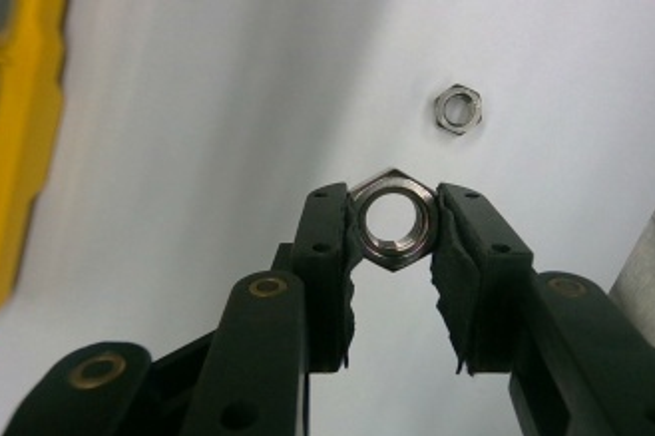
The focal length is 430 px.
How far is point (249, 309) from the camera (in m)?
0.072
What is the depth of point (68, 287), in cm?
24.6
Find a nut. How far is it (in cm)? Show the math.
Position in the image: (393, 253)
Edges: (386, 170), (408, 263)
Size in the image = sqrt((408 - 386)^2 + (263 - 170)^2) = 96 px
Real size ≈ 2.5 cm
Depth = focal length * real size / size in the image = 430 * 2.5 / 96 = 11.2 cm
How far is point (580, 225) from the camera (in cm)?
22.0
